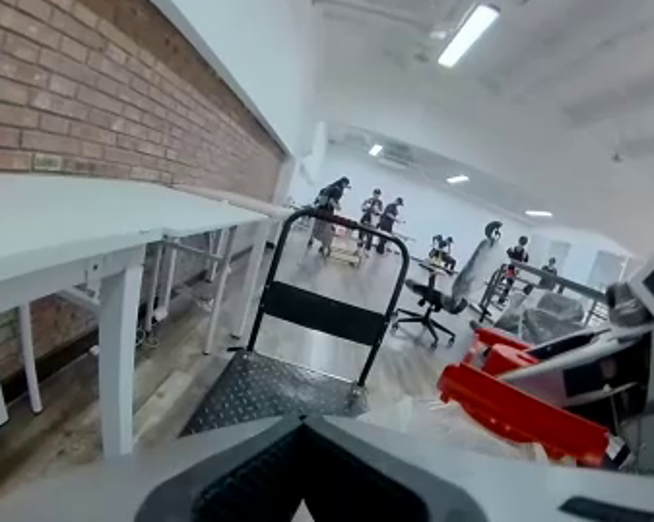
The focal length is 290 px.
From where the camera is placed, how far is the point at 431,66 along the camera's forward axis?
12.093ft

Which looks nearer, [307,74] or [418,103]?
[307,74]

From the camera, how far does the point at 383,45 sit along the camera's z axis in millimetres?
3429

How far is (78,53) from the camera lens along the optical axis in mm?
598

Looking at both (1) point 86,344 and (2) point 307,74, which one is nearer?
(1) point 86,344

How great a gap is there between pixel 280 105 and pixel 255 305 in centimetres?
180.1

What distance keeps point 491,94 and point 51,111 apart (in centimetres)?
487.2

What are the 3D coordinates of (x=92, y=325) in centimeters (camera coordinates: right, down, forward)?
(-102.8, 27.4, 103.2)

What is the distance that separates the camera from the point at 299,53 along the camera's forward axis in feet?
8.195

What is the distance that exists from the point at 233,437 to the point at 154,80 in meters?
1.407

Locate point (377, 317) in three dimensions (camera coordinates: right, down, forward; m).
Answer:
(0.199, 0.218, 1.128)

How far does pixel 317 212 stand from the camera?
44.00 inches

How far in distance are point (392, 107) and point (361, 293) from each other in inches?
102.81

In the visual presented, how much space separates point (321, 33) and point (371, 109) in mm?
1225

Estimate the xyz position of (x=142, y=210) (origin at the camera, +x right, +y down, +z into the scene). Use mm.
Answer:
(-381, -111, 538)

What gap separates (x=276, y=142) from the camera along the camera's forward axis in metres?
3.233

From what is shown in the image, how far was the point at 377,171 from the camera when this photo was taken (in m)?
4.846

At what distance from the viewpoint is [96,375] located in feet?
2.986

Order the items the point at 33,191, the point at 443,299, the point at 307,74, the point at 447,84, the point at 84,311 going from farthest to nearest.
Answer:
the point at 447,84 → the point at 307,74 → the point at 443,299 → the point at 84,311 → the point at 33,191

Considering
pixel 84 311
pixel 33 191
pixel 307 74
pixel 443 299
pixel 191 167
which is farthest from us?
pixel 307 74

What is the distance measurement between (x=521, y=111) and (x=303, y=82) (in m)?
3.180

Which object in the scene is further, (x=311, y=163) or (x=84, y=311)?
(x=311, y=163)

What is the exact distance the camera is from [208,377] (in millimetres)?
1192
